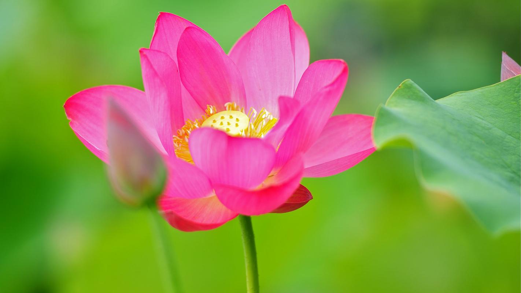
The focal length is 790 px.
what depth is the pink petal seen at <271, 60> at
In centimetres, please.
51.9

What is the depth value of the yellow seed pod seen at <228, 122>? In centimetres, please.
52.0

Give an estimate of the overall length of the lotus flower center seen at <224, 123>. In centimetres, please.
6.9

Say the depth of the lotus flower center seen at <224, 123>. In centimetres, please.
51.7

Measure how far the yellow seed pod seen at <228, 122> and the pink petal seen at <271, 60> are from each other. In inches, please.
1.9

